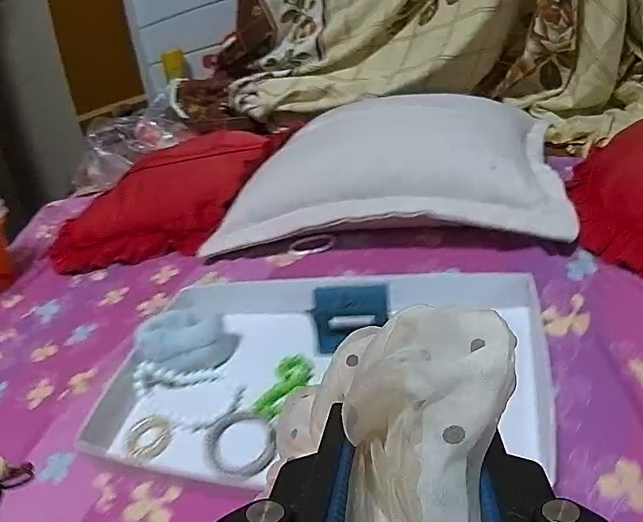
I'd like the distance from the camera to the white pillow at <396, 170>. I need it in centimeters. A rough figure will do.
About 51 cm.
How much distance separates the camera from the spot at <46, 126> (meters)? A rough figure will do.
About 1.61 m.
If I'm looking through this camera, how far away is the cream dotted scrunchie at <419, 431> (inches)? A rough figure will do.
About 4 in.
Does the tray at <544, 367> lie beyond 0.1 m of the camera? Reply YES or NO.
YES.
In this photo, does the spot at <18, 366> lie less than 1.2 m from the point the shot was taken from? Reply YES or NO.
YES.
